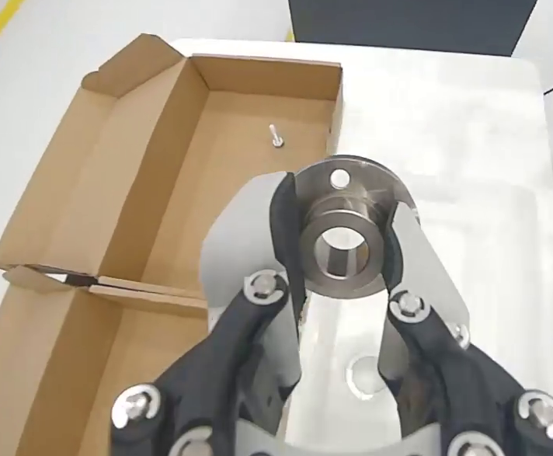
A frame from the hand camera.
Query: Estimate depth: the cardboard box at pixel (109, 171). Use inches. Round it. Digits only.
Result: 20
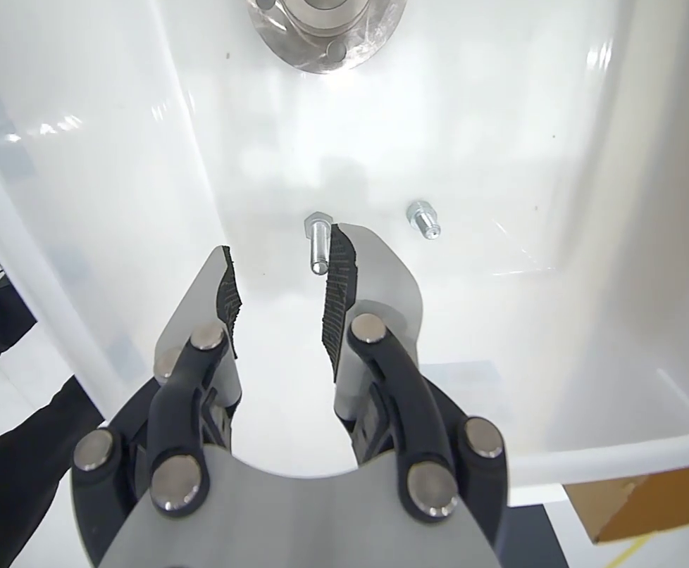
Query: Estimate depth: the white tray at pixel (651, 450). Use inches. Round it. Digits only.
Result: 5
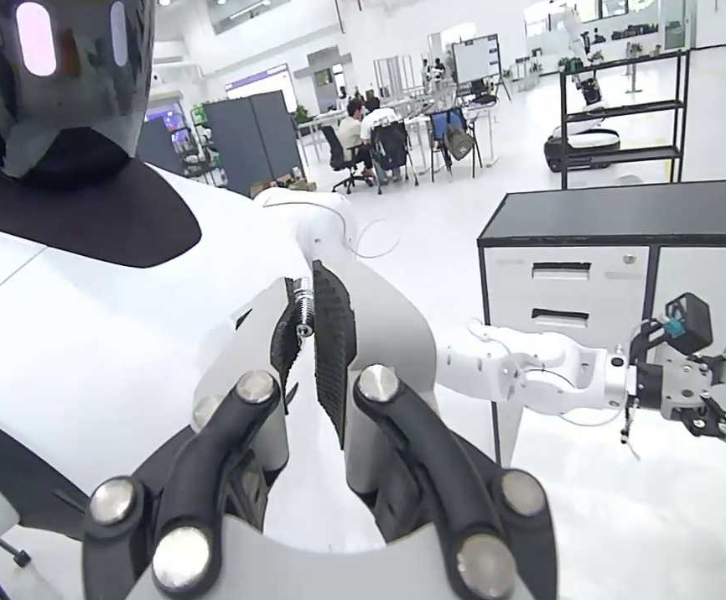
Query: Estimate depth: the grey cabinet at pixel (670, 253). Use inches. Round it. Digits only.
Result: 32
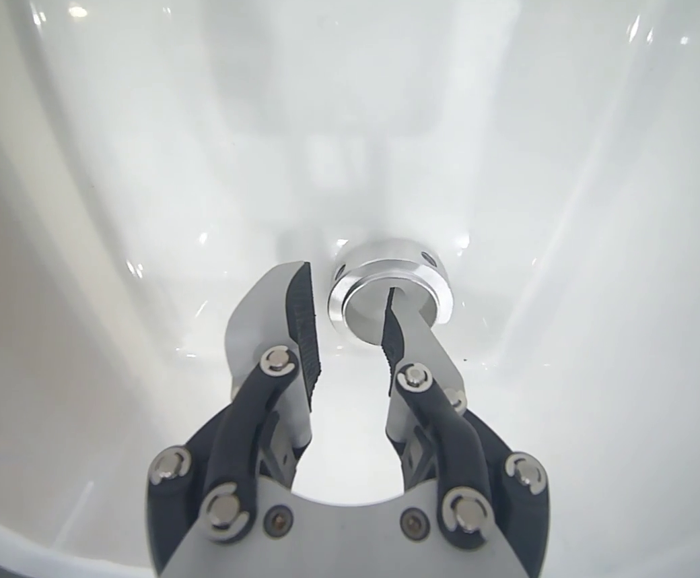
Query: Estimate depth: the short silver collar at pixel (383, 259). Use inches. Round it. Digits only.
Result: 5
